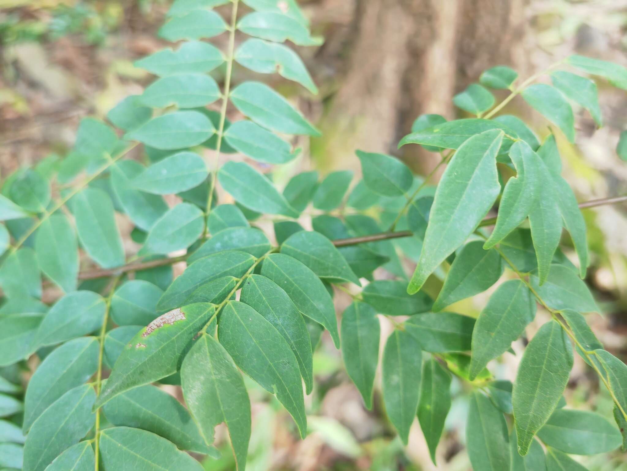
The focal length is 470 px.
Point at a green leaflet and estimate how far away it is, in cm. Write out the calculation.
Pixel: (458, 202)
Edges: (412, 292), (495, 131)
Size in pixels = √((495 − 412)² + (292 − 131)²) = 181 px
Real size ≈ 6.0 cm
Depth = focal length × real size / size in pixels = 470 × 6.0 / 181 = 15.6 cm
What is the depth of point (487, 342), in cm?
18.1
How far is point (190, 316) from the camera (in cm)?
16.7
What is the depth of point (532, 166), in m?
0.166
